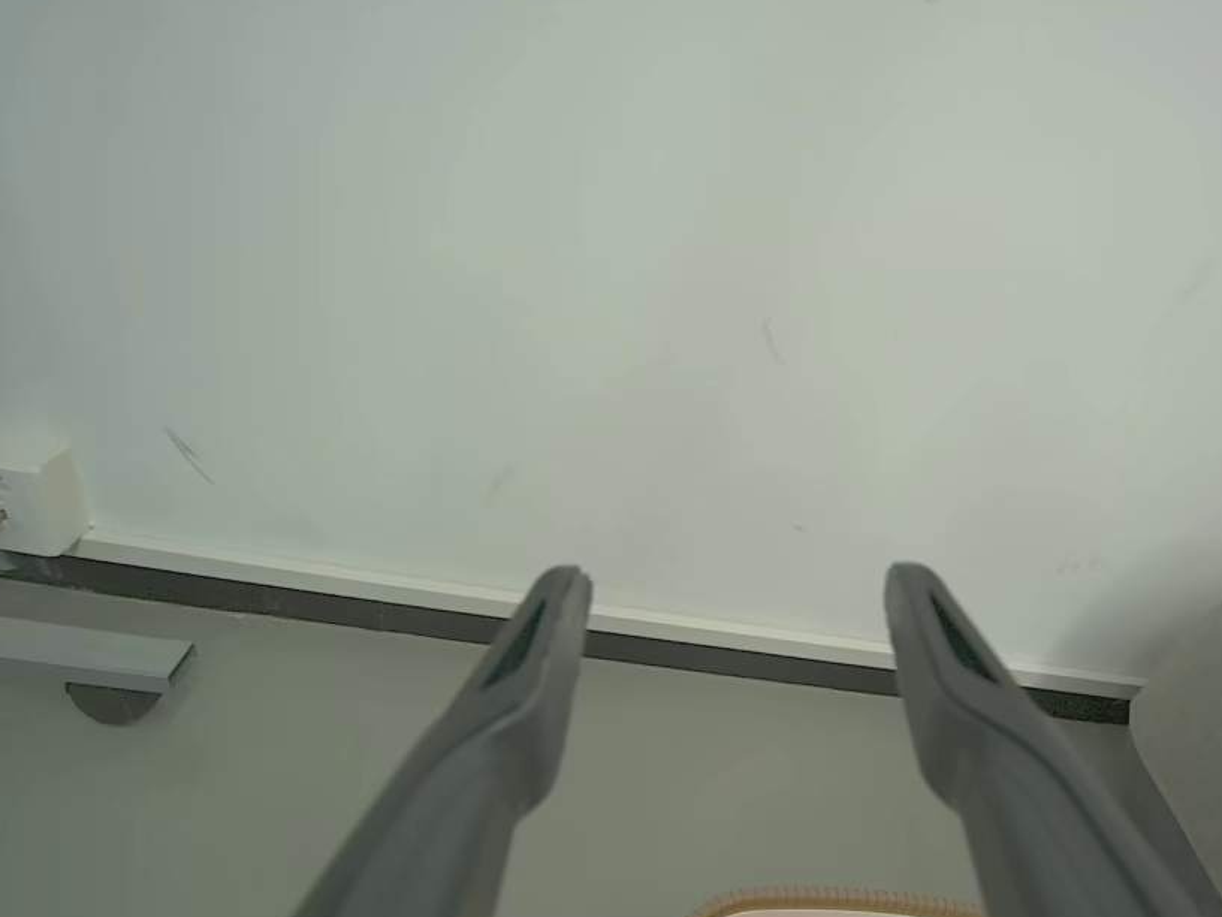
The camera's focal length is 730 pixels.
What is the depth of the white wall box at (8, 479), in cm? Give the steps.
Actual size ≈ 10.4 cm
Endpoints: (7, 433), (12, 551)
Size in the image = √((12 − 7)² + (551 − 433)²) = 118 px
Depth = focal length × actual size / size in the image = 730 × 10.4 / 118 = 64.3 cm
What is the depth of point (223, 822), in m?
0.550
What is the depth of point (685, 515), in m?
0.684
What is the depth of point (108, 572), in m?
0.682
